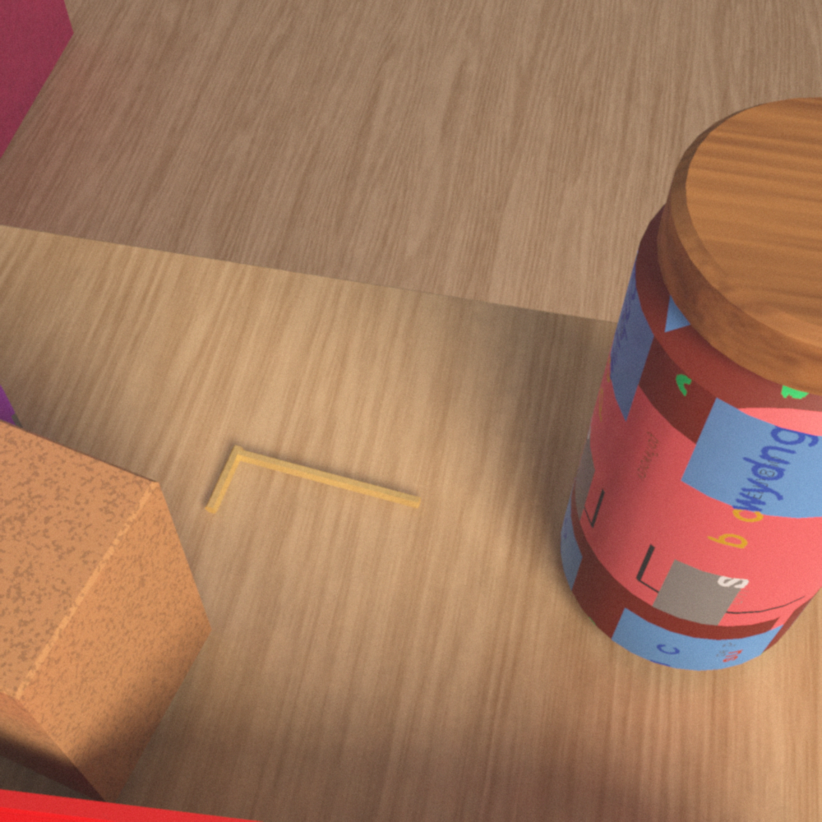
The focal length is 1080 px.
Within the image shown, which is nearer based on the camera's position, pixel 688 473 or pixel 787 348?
pixel 787 348

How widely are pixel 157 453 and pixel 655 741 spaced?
149 mm

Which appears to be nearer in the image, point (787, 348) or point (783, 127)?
point (787, 348)

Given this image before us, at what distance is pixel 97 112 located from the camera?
165.4cm

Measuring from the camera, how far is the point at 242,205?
154.8cm

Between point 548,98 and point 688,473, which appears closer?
point 688,473

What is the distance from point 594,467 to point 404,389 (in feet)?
0.300

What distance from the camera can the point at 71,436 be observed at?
299mm

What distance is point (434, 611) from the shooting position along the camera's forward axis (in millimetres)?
271

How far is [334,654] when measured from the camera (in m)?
0.265

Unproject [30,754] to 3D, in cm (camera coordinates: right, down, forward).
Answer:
(-8.0, 7.2, 22.8)

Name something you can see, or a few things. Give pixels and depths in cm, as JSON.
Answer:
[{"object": "hex key", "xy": [302, 473], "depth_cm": 29.0}]

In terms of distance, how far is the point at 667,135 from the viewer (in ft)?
5.383

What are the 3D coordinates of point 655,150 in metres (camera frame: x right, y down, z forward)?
(0.367, -0.392, 1.622)

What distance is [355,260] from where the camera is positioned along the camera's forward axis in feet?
4.894

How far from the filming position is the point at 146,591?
0.720 ft

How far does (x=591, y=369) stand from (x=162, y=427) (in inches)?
4.86

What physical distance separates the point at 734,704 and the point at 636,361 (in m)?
0.110
